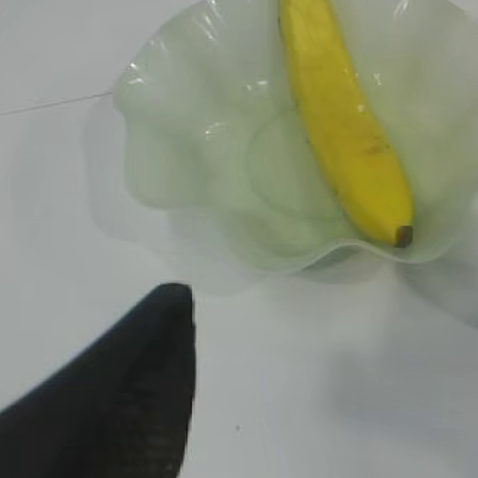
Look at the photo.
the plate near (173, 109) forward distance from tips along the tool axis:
281 millimeters.
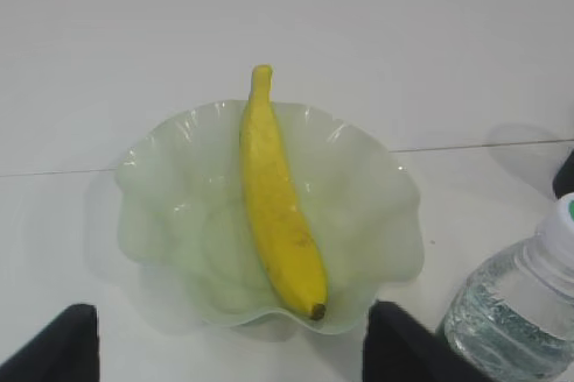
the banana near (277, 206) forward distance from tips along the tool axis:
290 millimeters.
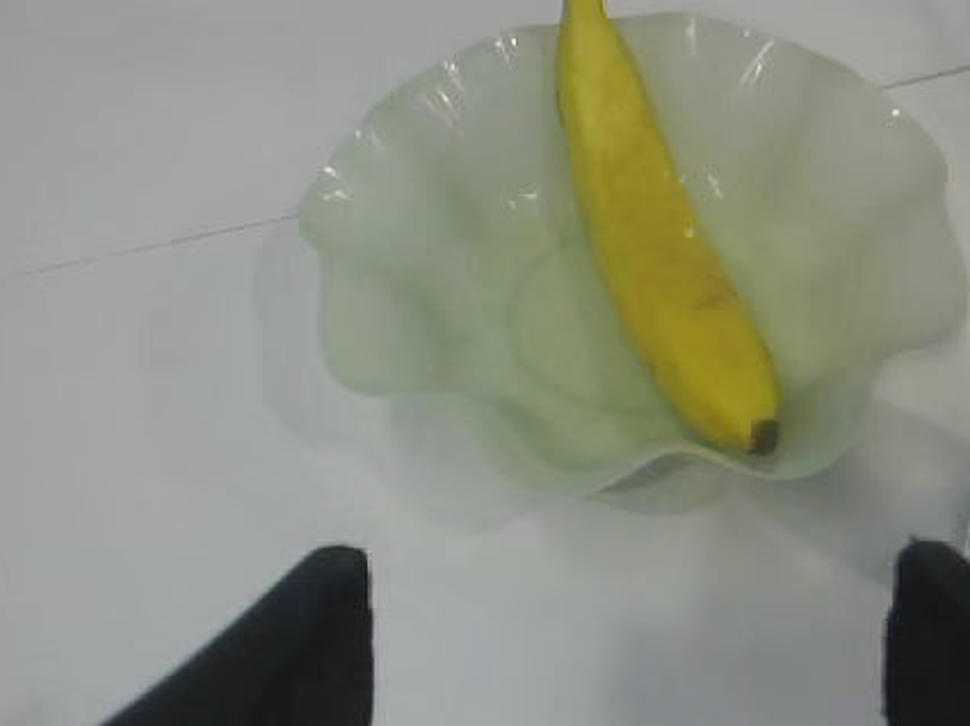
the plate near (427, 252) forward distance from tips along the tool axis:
289 millimeters.
